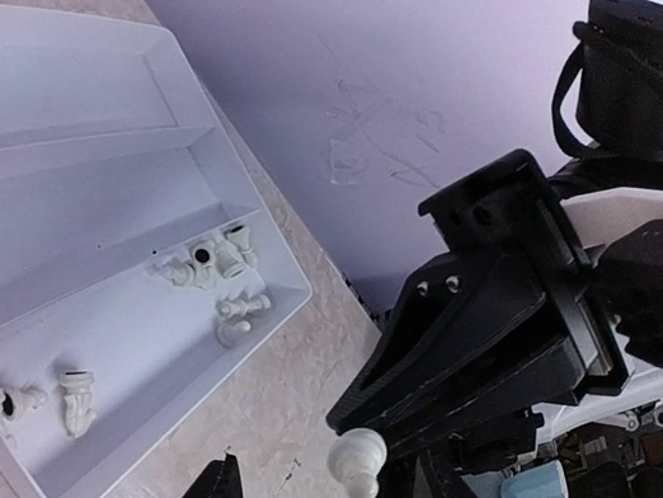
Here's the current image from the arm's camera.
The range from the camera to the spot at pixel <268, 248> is 36.3cm.
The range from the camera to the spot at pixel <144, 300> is 25.5cm.
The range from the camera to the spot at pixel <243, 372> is 30.6cm.
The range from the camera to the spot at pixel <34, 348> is 18.1cm.
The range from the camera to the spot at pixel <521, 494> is 63.1cm.
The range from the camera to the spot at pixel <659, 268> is 7.9cm.
